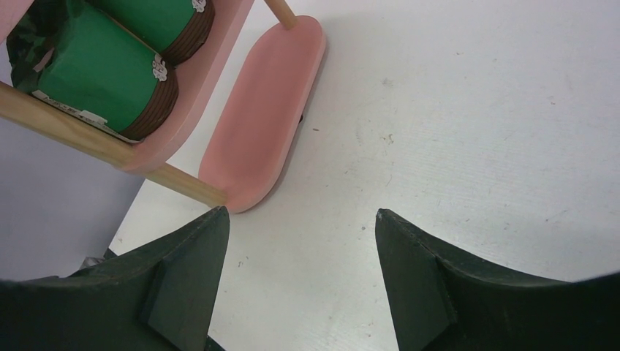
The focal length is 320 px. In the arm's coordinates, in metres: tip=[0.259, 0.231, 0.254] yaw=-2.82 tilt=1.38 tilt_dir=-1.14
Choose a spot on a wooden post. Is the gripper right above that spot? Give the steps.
Wooden post: pixel (24, 110)
Spot straight below the gripper: (421, 284)
Error right in the picture ~ -0.271 m
Error up in the picture ~ 0.136 m
Picture right, in the arm's axes = (cos(yaw), sin(yaw)) = (cos(-2.82), sin(-2.82)) = (-0.949, -0.316)
Picture up, in the arm's axes = (-sin(yaw), cos(yaw)) = (0.316, -0.949)
Move = error right * picture right + error up * picture up = -0.271 * (-0.949, -0.316) + 0.136 * (0.316, -0.949) = (0.300, -0.043) m
New position = tip + move = (0.259, 0.231) + (0.300, -0.043) = (0.559, 0.188) m
Distance to move = sqrt(0.300**2 + (-0.043)**2) = 0.303 m
Lined up (within 0.02 m)? 0.303 >= 0.02, so no
